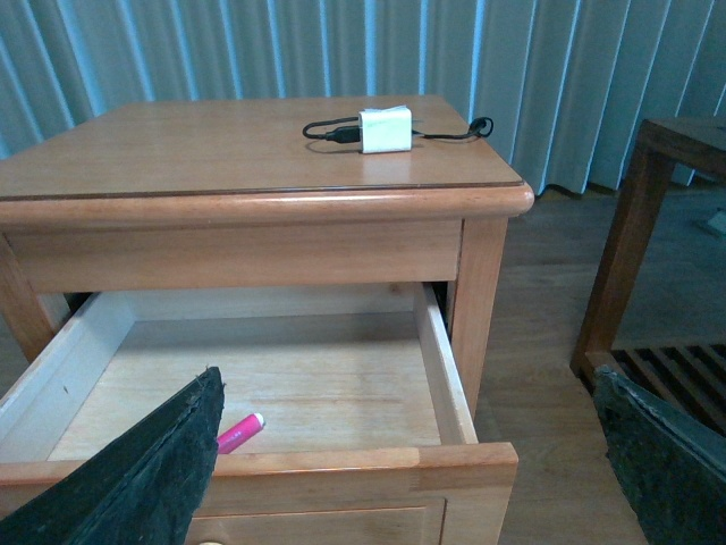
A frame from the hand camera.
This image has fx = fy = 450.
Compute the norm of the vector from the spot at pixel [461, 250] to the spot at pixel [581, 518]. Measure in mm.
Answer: 483
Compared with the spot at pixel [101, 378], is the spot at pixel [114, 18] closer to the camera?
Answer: No.
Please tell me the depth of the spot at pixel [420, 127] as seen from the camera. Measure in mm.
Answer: 513
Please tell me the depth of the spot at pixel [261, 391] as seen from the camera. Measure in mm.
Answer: 441
